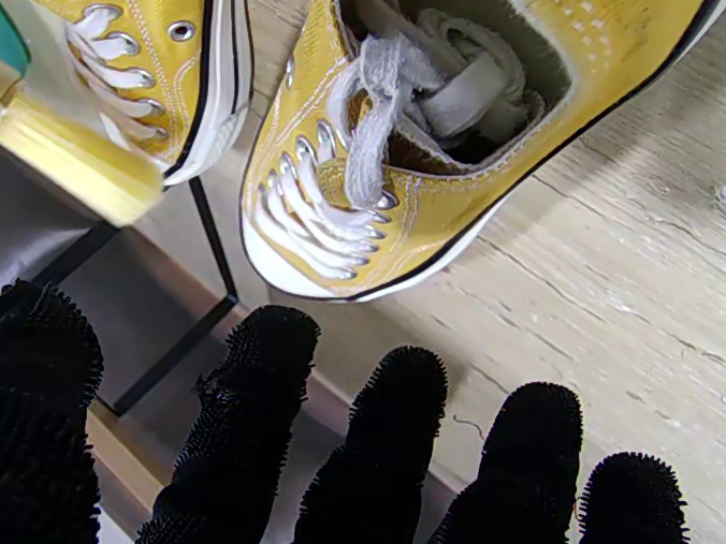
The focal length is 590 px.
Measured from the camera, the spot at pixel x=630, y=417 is 248 mm away.
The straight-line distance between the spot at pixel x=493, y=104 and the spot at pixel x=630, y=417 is 170 mm.
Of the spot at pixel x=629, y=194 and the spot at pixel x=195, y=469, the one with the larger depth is the spot at pixel x=629, y=194.
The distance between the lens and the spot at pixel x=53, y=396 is 69 mm.
